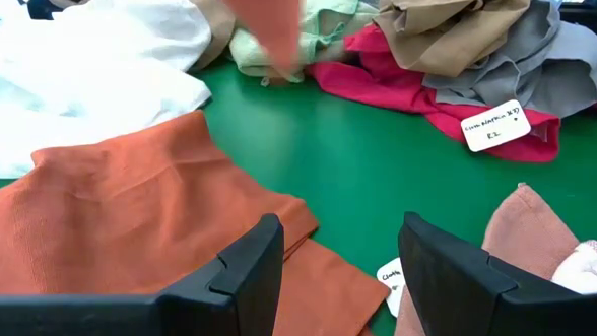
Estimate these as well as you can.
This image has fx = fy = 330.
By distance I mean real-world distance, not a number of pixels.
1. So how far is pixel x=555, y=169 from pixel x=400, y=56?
18.3 cm
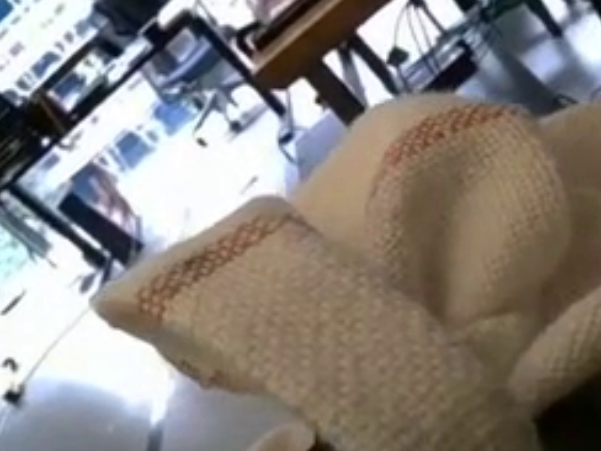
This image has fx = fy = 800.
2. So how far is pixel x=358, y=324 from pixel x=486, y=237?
2.5 cm
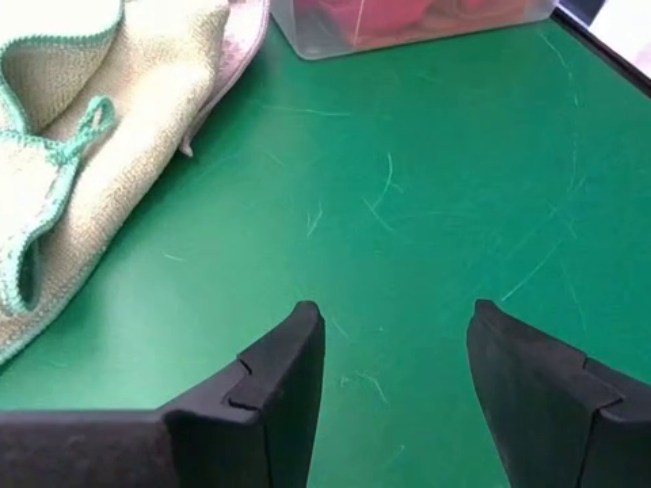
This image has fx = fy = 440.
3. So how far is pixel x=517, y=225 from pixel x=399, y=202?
6.1 cm
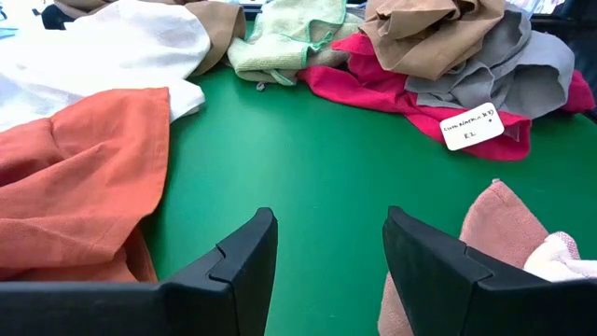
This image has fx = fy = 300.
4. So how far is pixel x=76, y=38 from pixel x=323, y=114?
31.5 cm
